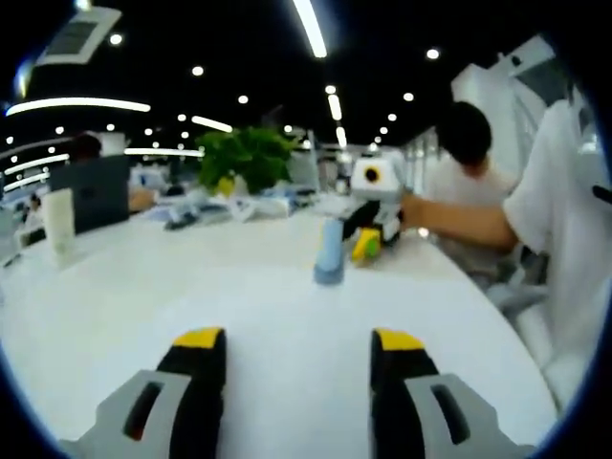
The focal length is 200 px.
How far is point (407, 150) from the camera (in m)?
5.131
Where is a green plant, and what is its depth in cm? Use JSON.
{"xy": [253, 153], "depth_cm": 47.6}
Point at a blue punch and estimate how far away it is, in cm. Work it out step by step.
Position in the image: (330, 257)
Edges: (328, 220), (328, 284)
Size in pixels = 284 - 220 = 64 px
Physical size: about 6.5 cm
Depth = focal length * physical size / size in pixels = 200 * 6.5 / 64 = 20.3 cm
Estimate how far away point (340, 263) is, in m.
0.202
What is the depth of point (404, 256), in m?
0.271
